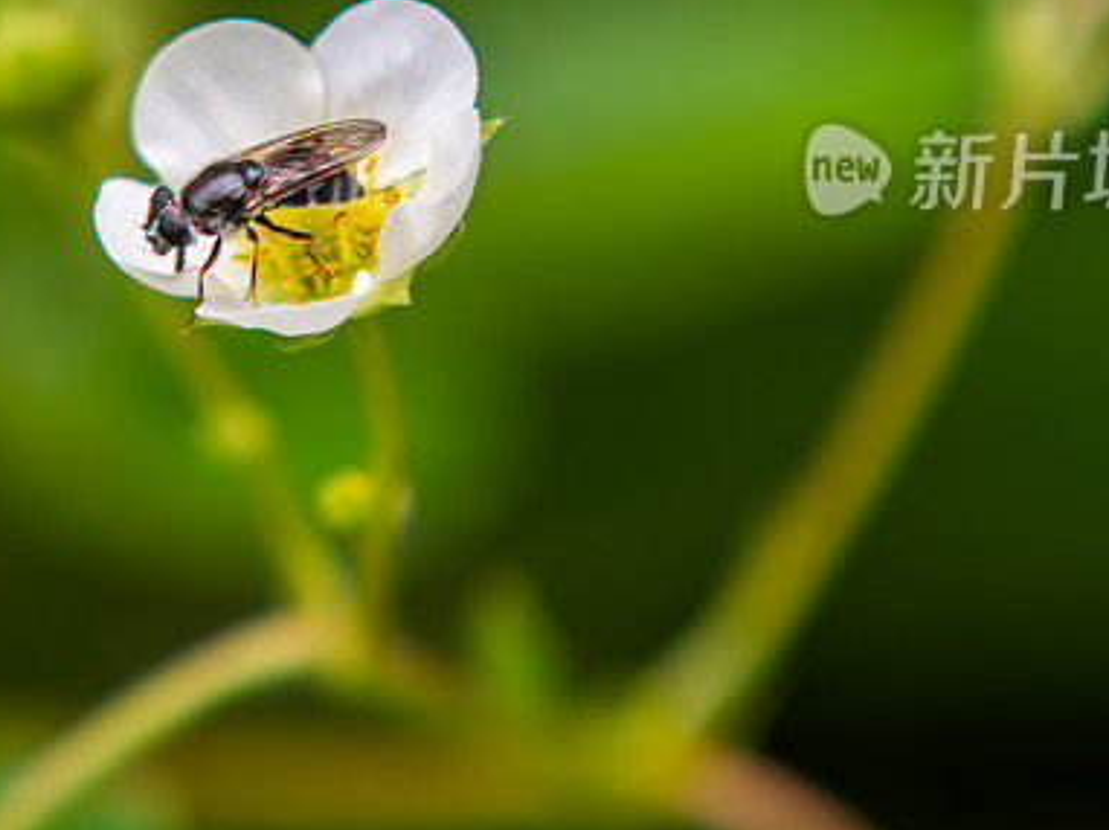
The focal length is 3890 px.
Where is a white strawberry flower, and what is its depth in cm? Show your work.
Pixel: (297, 97)
Opposite edges: (108, 256), (480, 76)
Apparent size = sqrt((480 - 108)**2 + (256 - 76)**2) = 413 px
Physical size ~ 1.4 cm
Distance = focal length * physical size / apparent size = 3890 * 1.4 / 413 = 13.2 cm
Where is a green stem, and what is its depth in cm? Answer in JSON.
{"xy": [944, 311], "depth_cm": 17.4}
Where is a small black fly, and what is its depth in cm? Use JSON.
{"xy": [259, 190], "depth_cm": 13.1}
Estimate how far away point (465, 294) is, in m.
0.21
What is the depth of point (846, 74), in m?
0.21
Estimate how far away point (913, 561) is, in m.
0.22
